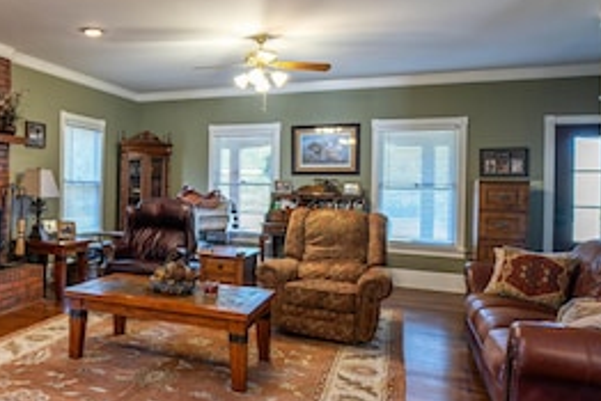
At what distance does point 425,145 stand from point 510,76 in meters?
1.10

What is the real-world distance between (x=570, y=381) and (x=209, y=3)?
3008 mm

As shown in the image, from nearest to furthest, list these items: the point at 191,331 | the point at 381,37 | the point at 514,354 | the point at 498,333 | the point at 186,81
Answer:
the point at 514,354
the point at 498,333
the point at 191,331
the point at 381,37
the point at 186,81

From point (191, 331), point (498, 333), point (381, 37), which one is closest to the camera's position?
point (498, 333)

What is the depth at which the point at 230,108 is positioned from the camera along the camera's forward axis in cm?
733

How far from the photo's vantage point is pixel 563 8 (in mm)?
4549

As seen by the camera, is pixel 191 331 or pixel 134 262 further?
pixel 134 262

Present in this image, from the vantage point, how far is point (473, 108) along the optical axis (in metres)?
6.86

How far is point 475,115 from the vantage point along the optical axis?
6864 millimetres

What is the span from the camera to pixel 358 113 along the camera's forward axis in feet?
23.1

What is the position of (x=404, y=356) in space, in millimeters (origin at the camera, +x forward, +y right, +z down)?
(4216, 625, 1097)

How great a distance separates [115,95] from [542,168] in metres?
5.09

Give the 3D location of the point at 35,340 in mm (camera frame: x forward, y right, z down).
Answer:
(3564, -1957, 1045)

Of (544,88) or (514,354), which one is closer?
(514,354)

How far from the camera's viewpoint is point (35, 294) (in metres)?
4.68

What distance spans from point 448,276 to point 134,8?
4798 mm

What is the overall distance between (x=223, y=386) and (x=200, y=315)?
435 millimetres

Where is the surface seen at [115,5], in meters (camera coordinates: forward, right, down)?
(3.71, -1.40, -1.47)

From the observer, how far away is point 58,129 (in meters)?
5.71

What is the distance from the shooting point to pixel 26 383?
2.80 m

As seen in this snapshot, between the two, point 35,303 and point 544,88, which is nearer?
point 35,303

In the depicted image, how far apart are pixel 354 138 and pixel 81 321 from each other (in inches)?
179

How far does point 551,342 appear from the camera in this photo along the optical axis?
8.38 ft
